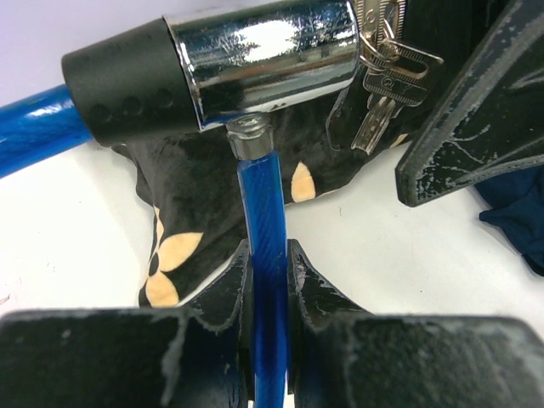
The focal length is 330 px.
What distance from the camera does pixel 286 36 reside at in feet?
0.22

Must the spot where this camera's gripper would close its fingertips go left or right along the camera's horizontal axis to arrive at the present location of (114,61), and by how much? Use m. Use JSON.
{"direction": "left", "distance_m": 0.028}

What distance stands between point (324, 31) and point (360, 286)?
1.336 ft

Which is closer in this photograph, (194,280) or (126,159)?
(194,280)

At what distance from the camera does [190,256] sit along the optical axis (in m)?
0.41

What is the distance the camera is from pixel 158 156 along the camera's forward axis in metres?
0.41

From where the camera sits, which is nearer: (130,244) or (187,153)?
(187,153)

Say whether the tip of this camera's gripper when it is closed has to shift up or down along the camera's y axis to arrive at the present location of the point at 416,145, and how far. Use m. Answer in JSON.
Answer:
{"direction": "up", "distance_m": 0.034}

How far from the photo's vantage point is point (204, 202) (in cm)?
40.2

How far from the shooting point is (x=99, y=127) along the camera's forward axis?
64 millimetres

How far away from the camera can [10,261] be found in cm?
47.6

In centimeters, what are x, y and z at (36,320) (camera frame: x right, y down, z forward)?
(-2.5, 1.2, 3.4)

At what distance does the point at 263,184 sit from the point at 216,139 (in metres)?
0.32

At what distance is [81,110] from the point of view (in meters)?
0.06

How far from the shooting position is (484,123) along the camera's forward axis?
0.08 m

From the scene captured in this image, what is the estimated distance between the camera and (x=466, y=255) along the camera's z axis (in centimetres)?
45.7

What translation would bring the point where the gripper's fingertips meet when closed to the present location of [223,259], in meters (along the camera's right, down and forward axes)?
(-0.070, 0.057, 0.299)

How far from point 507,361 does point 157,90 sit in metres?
0.07

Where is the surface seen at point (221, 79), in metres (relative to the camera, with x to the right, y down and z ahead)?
(-0.011, -0.024, 0.065)

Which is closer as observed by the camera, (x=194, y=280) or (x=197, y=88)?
(x=197, y=88)

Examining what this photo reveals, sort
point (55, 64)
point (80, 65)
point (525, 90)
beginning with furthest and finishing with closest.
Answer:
point (55, 64) → point (525, 90) → point (80, 65)

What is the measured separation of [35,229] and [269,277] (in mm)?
552

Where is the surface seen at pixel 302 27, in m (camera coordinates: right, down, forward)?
(0.005, -0.036, 0.067)

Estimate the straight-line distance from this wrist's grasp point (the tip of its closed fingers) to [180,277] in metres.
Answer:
0.30

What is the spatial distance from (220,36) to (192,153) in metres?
0.34

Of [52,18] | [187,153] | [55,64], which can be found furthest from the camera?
[55,64]

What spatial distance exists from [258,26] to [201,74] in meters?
0.01
